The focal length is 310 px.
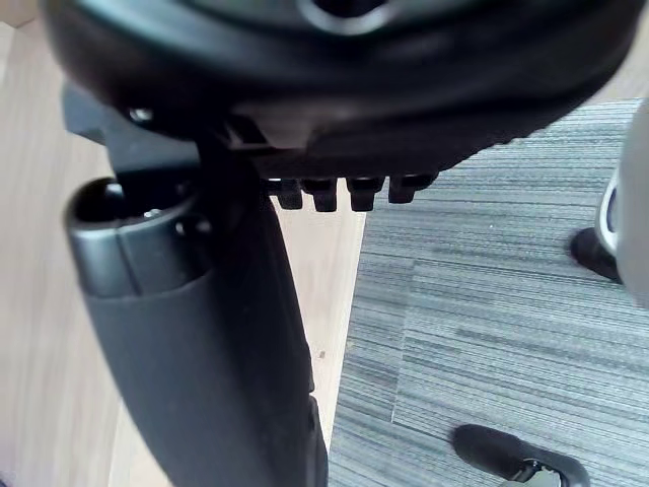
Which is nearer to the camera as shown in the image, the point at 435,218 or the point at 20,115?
the point at 20,115

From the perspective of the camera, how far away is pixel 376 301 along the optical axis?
0.629 meters

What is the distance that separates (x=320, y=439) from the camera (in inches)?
4.17

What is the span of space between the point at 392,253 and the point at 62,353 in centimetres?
51.8

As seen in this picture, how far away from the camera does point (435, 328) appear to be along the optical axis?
57.8cm

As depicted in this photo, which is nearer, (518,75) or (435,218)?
(518,75)

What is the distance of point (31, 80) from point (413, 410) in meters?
0.741

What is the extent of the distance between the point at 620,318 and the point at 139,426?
2.097 feet

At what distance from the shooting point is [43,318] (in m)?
0.281

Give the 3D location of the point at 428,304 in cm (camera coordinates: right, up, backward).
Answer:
(18.7, -11.0, -58.8)

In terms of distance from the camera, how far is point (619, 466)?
447mm

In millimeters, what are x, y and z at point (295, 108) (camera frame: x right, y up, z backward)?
(-6, 22, -48)

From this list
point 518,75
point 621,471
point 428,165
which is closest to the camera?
point 518,75

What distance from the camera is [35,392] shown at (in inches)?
10.82

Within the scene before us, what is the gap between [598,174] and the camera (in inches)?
19.90

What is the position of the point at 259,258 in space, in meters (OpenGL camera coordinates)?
(-0.015, -0.002, -0.063)

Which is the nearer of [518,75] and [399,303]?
[518,75]

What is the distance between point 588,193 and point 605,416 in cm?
35.2

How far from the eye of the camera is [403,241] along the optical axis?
2.041ft

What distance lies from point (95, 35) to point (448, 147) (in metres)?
0.059

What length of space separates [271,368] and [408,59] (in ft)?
0.201

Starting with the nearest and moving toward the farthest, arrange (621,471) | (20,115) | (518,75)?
1. (518,75)
2. (20,115)
3. (621,471)

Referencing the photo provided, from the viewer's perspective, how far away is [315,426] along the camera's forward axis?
3.76 inches
